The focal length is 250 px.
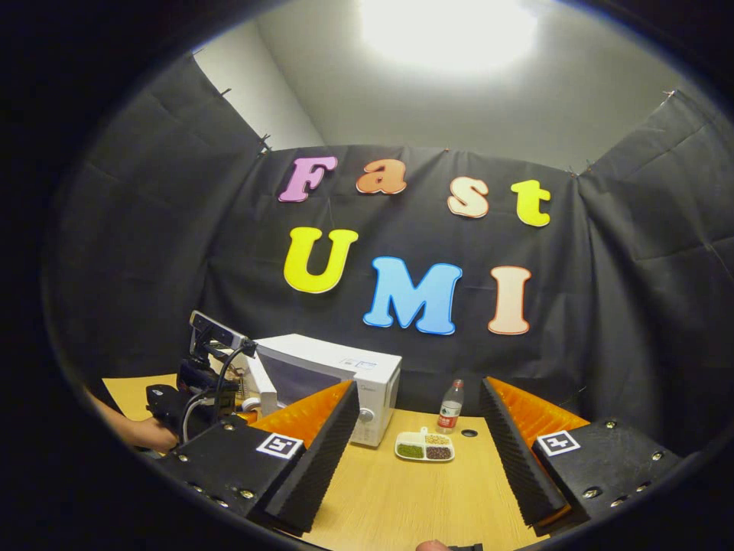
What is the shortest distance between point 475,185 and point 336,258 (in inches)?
28.24

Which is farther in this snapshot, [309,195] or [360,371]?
[309,195]

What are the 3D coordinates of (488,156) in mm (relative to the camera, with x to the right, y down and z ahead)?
(577, -698, 999)

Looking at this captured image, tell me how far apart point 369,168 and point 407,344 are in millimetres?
922

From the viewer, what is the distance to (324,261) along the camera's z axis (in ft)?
3.373

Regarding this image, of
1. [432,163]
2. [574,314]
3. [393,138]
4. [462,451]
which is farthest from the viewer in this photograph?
[393,138]

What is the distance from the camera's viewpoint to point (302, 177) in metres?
1.168

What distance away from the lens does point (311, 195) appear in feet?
3.696

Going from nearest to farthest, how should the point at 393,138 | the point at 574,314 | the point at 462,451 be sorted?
the point at 462,451
the point at 574,314
the point at 393,138

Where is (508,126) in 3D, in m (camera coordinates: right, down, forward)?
(1.215, -1.623, 1.625)

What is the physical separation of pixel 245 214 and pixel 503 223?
1.259 metres

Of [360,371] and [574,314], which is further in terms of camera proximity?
[574,314]

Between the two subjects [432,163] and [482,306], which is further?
[432,163]

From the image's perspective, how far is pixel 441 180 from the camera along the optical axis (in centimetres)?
100.2

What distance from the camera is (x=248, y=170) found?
1.262 metres

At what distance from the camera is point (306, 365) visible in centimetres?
56.9

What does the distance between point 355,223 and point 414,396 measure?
836mm

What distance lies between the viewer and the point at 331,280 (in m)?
1.000

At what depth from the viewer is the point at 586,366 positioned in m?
0.570

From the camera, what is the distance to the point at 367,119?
2087 millimetres

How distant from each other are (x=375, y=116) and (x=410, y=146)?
142.6cm

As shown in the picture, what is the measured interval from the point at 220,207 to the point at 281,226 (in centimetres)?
44.1

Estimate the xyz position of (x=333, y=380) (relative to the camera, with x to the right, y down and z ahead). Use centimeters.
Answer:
(-9.7, 30.4, 58.2)
